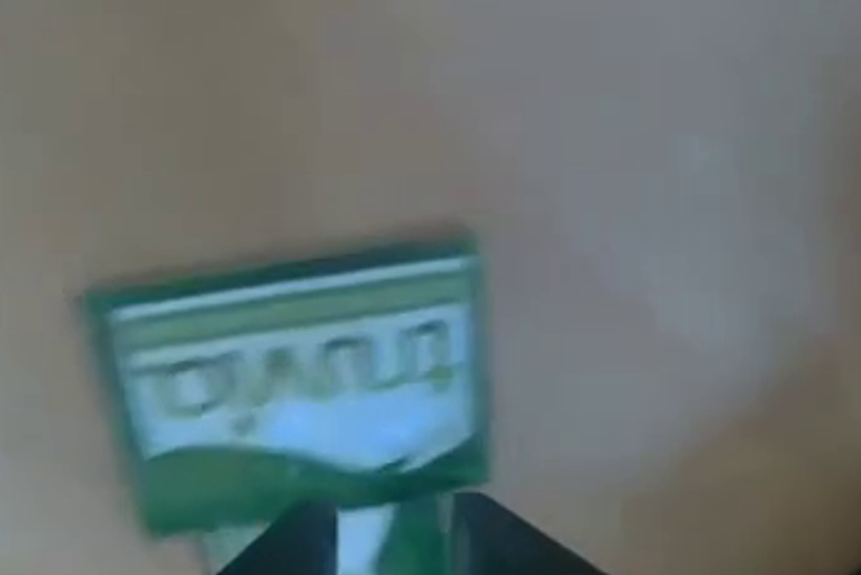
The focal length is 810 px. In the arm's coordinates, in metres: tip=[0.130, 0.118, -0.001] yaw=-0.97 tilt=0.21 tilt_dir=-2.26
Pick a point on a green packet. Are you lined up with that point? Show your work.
Green packet: pixel (297, 372)
Going straight down, the gripper lands at: (393, 483)
Offset right in the picture ~ -0.013 m
Offset up in the picture ~ 0.018 m
Picture right, in the arm's axes = (cos(yaw), sin(yaw)) = (cos(-0.97), sin(-0.97)) = (0.565, -0.825)
Picture up, in the arm's axes = (-sin(yaw), cos(yaw)) = (0.825, 0.565)
Move = offset right * picture right + offset up * picture up = -0.013 * (0.565, -0.825) + 0.018 * (0.825, 0.565) = (0.008, 0.021) m
Goal = tip + move = (0.130, 0.118) + (0.008, 0.021) = (0.138, 0.139) m
Distance to move = sqrt(0.008**2 + 0.021**2) = 0.022 m
Lined up (within 0.02 m)? 0.022 >= 0.02, so no
